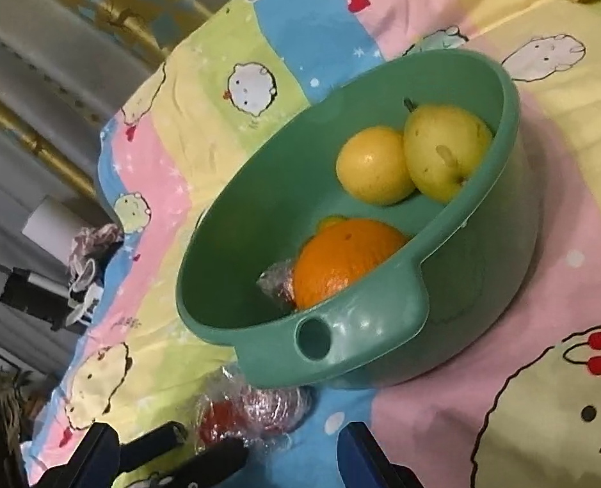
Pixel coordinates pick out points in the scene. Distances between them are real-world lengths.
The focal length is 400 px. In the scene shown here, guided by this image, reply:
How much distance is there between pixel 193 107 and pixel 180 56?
0.316ft

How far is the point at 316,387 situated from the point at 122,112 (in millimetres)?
674

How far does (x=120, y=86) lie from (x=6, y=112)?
0.412 m

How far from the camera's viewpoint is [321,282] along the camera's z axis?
177 millimetres

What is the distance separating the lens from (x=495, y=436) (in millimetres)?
121

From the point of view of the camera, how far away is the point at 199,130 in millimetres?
576

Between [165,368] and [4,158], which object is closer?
[165,368]

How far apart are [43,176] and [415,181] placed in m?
1.366

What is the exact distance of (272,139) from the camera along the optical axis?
0.937 ft

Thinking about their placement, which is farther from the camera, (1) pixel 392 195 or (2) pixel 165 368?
(2) pixel 165 368

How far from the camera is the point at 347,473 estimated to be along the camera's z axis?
102mm

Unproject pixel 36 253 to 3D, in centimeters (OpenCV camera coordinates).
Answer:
(-108.1, -0.5, 138.0)

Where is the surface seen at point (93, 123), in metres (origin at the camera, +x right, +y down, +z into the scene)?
(-0.590, -0.389, 1.032)

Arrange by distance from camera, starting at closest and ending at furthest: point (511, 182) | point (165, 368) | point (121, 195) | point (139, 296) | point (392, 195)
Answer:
point (511, 182), point (392, 195), point (165, 368), point (139, 296), point (121, 195)

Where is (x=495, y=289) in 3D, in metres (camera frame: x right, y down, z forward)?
(0.073, 0.013, 0.135)

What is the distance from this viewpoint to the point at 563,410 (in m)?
0.109

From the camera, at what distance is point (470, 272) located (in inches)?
4.75

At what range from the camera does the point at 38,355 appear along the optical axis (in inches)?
74.57

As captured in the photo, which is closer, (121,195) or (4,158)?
(121,195)

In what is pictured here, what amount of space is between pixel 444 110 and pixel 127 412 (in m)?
0.356

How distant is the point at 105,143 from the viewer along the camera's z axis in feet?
2.282

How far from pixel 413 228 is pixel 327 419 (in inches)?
4.96

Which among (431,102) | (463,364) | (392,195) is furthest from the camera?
(392,195)
